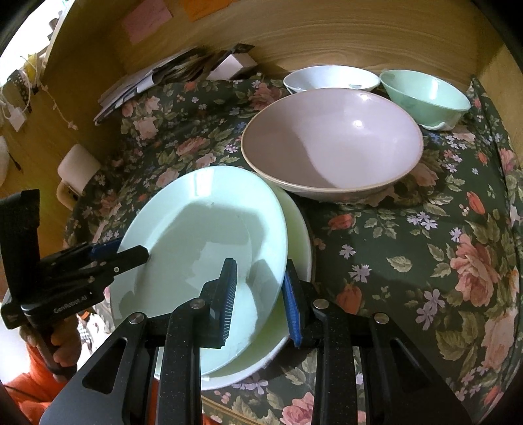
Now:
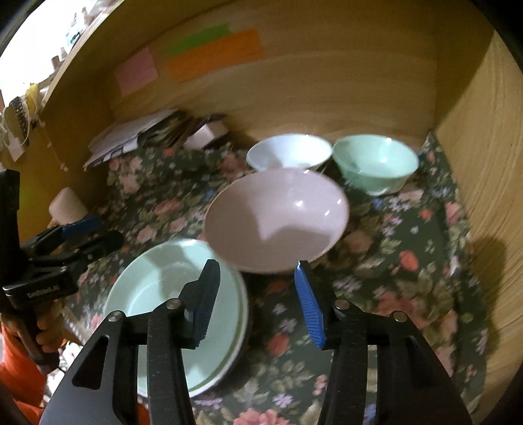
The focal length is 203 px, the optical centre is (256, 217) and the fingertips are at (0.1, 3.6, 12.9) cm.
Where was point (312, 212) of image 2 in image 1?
[377, 135]
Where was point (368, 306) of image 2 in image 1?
[448, 249]
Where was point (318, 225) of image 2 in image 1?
[387, 149]
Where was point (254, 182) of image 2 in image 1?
[298, 102]
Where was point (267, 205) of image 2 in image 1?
[317, 127]
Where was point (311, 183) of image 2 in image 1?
[369, 104]
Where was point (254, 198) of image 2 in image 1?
[300, 119]
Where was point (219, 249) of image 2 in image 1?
[265, 171]
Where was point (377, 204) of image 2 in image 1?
[435, 139]
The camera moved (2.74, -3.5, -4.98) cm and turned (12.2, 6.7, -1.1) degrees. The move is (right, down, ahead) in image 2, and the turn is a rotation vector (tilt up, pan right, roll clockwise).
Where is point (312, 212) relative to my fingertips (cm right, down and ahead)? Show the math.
Match in image 1: (377, 135)
Lens distortion: too large to triangulate
Estimated depth: about 24.6 cm
Right of the camera: about 7.0 cm
Down from the camera: about -0.6 cm
Offset = (right, down, depth) - fingertips = (7.0, -0.6, 24.6) - (0.1, 3.6, 12.9) = (6.9, -4.2, 11.7) cm
Is that point where the fingertips would close? no
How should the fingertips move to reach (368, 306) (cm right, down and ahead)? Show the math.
Match in image 1: (448, 249)
Lens distortion: too large to triangulate
Estimated depth: about 16.1 cm
Right of the camera: about 10.9 cm
Down from the camera: about 8.7 cm
Offset = (right, down, depth) - fingertips = (10.9, 8.7, 16.1) - (0.1, 3.6, 12.9) = (10.8, 5.1, 3.2) cm
Is that point where the fingertips would close? no
